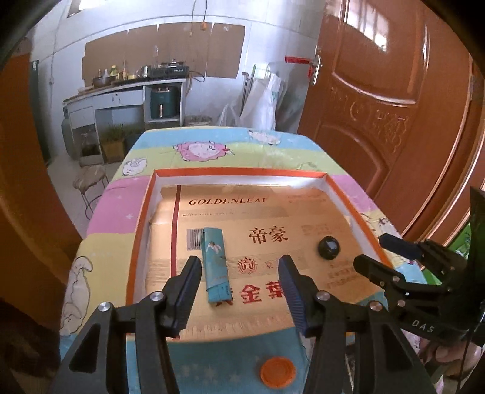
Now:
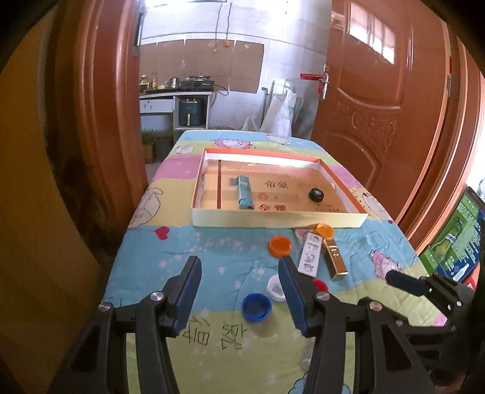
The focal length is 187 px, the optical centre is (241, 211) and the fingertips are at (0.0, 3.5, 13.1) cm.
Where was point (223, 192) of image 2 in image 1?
[180, 264]
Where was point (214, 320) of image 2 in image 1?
out of view
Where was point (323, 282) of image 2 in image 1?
out of view
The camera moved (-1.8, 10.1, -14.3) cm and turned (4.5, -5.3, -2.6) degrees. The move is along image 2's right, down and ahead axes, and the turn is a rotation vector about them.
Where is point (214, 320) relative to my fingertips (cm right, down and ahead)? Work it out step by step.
Same point in image 1: out of view, so can't triangulate
Estimated depth ≈ 16.1 cm
Right of the camera ≈ -2.6 cm
Down from the camera ≈ 10.7 cm
From the fingertips = (right, down, depth) - fingertips = (-2.6, 10.7, 16.1) - (0.0, 3.5, 13.1) = (-2.6, 7.2, 3.0) cm
Is that point where the fingertips would close? no
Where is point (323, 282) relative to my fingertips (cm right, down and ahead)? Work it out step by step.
Same point in image 1: out of view, so can't triangulate
Estimated depth ≈ 19.4 cm
Right of the camera ≈ 9.8 cm
Down from the camera ≈ 8.3 cm
From the fingertips = (right, down, depth) - fingertips = (9.8, 8.3, 19.4) - (0.0, 3.5, 13.1) = (9.8, 4.8, 6.3) cm
Is that point where the fingertips would close? no
